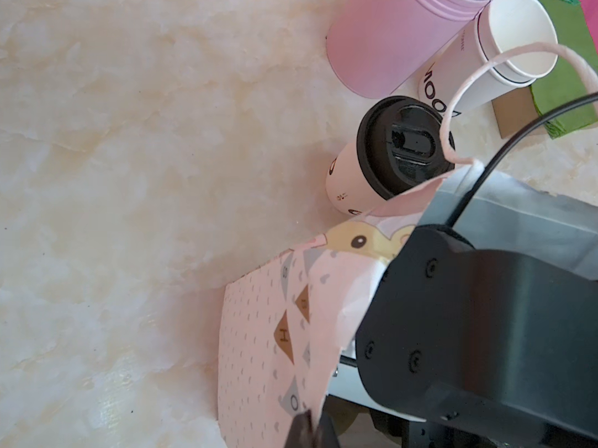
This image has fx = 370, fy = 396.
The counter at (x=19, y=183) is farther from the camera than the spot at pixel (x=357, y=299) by 20.9 cm.
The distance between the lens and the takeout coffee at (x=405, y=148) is 28.5 cm.
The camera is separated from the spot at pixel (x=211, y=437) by 32.3 cm.
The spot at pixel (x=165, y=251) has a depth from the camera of 33.6 cm.
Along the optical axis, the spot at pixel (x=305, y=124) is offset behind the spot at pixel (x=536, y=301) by 31.3 cm.
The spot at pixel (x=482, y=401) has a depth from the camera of 9.0 cm.
